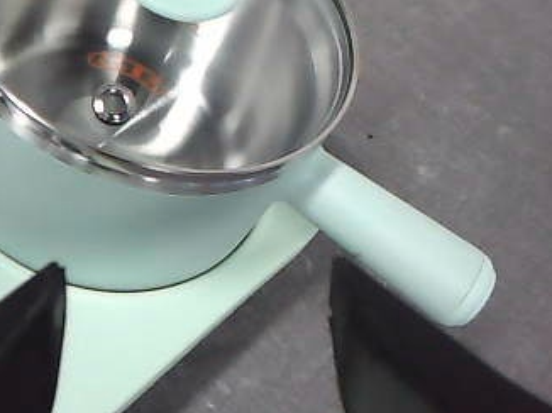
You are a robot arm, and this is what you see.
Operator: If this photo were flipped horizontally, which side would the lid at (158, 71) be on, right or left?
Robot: Right
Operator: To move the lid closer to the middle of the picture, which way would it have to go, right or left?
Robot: Right
